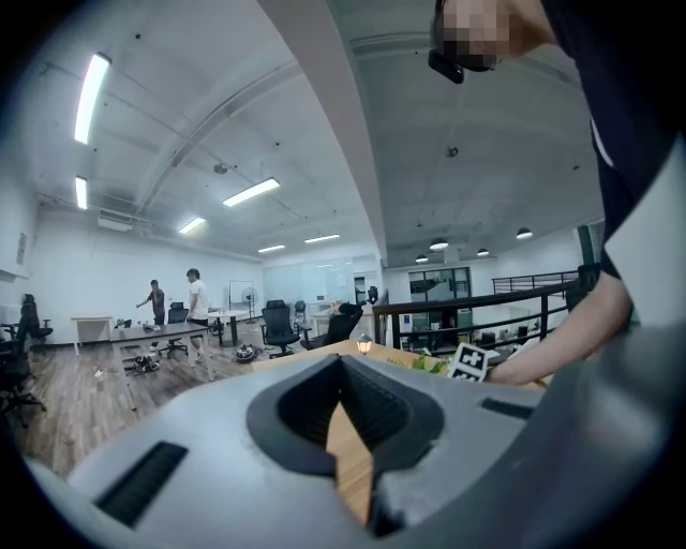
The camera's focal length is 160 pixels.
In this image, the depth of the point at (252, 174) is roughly 2.75 meters.
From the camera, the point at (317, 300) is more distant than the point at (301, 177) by 2.29 meters.
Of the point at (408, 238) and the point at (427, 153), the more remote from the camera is the point at (408, 238).
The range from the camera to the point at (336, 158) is 2.68 meters.
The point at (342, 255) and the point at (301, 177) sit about 3.19 meters from each other.
